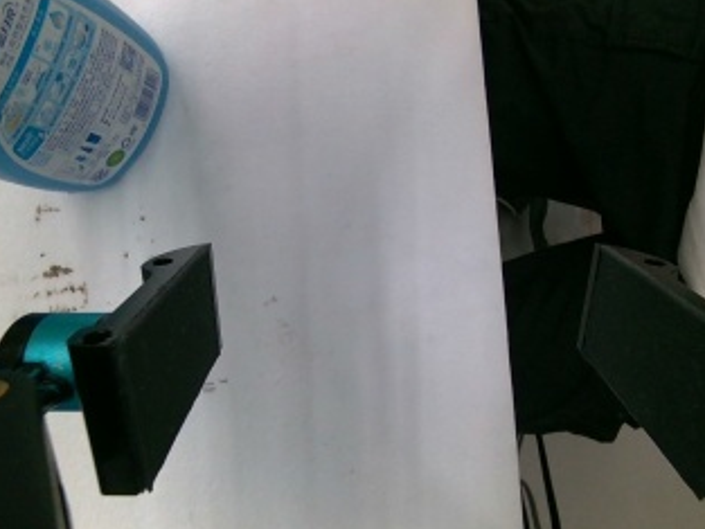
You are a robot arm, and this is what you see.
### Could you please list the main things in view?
Blue container, white surface, black gripper jaws, dark fabric, cables

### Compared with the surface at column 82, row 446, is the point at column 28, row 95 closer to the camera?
yes

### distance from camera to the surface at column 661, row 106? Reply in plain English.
Its depth is about 340 millimeters.

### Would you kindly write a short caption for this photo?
A gripper's open jaws hover above the edge of a marked white surface.

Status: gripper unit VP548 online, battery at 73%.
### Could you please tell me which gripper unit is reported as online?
The gripper unit reported as online is VP548.

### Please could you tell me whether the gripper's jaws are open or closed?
Open

